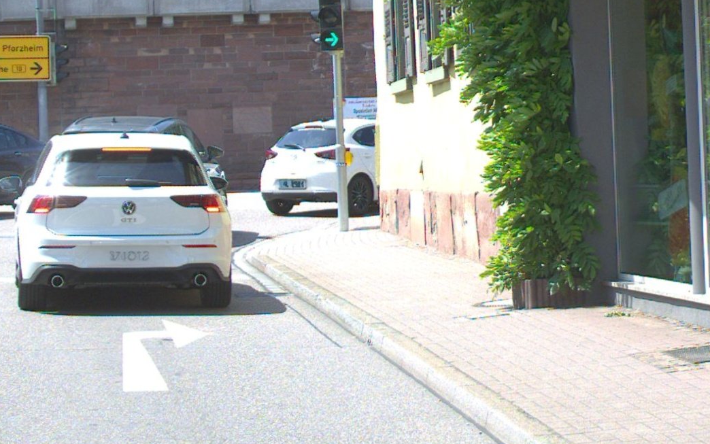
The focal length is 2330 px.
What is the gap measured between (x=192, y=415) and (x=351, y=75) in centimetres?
4237

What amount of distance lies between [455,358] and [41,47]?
39814 millimetres

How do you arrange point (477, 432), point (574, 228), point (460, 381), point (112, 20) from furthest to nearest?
1. point (112, 20)
2. point (574, 228)
3. point (460, 381)
4. point (477, 432)

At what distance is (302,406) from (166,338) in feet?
13.5

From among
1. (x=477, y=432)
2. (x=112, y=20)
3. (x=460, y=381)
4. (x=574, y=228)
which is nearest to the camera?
(x=477, y=432)

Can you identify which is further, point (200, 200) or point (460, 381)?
point (200, 200)

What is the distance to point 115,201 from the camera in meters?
18.5

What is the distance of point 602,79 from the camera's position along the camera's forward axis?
1630 cm

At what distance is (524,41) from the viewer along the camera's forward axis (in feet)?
54.3

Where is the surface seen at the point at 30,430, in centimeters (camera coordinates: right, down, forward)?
(-161, 103, 1166)

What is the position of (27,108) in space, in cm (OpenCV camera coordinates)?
(-743, -257, 5318)

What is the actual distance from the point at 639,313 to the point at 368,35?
39333 mm

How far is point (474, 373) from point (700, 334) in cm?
146

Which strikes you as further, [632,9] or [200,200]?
[200,200]

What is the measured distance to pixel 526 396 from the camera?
12.0 metres

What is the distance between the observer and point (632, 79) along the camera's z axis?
1623 centimetres

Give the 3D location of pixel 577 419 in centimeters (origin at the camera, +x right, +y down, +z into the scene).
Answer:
(106, 94, 1107)

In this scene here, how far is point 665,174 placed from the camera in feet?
53.5

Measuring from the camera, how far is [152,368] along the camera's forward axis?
14.6m

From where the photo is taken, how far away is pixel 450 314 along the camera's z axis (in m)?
16.8

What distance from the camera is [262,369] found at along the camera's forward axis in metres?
14.6

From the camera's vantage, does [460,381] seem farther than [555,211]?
No

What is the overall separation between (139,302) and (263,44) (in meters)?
34.4
